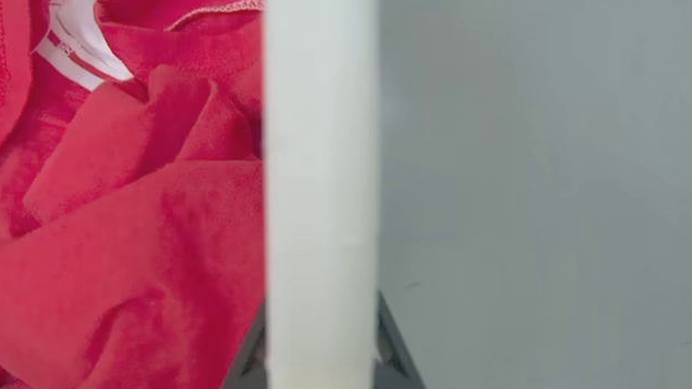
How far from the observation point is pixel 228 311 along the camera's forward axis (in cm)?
14.3

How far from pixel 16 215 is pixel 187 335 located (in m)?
0.081

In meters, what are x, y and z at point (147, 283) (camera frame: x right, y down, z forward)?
(-0.049, 0.022, 0.133)

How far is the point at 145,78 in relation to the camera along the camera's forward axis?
0.166 m

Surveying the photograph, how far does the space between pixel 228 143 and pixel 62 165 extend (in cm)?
4.5

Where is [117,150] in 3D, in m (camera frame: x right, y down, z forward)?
(-0.060, -0.011, 0.143)

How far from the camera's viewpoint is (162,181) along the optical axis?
0.137m

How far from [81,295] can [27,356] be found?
0.030 m

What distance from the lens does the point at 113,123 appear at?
0.144 m

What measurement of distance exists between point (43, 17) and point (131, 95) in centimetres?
5.4

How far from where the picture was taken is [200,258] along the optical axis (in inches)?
5.50

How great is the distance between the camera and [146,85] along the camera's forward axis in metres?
0.166

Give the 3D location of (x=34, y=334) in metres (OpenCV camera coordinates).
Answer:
(-0.082, 0.037, 0.139)

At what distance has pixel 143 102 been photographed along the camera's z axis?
0.149 meters

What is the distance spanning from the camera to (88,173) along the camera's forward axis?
14.3 cm

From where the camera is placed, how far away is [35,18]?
0.173 meters
